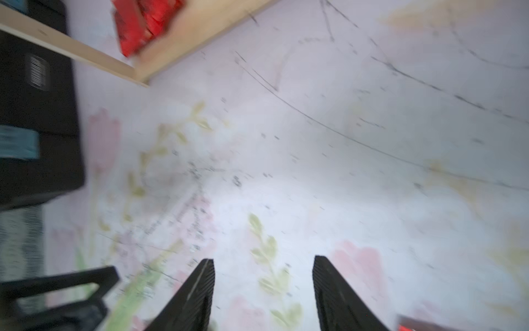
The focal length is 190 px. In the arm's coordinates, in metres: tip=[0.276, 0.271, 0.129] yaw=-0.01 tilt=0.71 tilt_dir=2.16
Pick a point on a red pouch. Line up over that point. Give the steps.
Red pouch: at (134, 35)
Going straight down, the gripper lands at: (308, 224)
Gap right in the picture ≈ -0.211 m
Gap up in the picture ≈ 0.221 m
Picture right, in the arm's axes = (cos(yaw), sin(yaw)) = (cos(-0.01), sin(-0.01)) = (1.000, -0.010)
Picture up, in the arm's axes = (-sin(yaw), cos(yaw)) = (0.010, 1.000)
Move = gap right · picture right + gap up · picture up = -0.211 · (1.000, -0.010) + 0.221 · (0.010, 1.000) = (-0.209, 0.223) m
Goal = tip + move = (0.276, 0.271) + (-0.209, 0.223) = (0.067, 0.494) m
Length of the move = √((-0.209)² + 0.223²) = 0.306 m
Lined up to begin with (within 0.02 m)? 0.306 ≥ 0.02, so no
